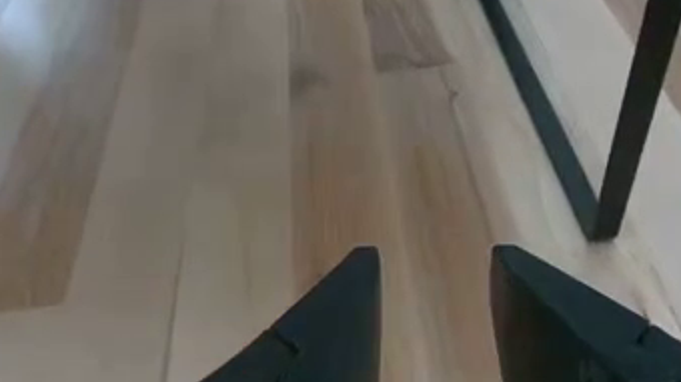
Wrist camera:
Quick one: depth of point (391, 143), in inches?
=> Point (391, 143) sits about 11.4 inches away.
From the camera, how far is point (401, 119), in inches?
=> It's 11.8 inches away.
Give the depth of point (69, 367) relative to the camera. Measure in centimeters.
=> Estimated at 23.4 centimeters.
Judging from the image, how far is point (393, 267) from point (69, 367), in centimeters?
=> approx 12.0 centimeters
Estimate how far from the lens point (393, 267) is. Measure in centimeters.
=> Point (393, 267) sits about 24.6 centimeters away.
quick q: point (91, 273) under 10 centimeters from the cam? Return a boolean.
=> False
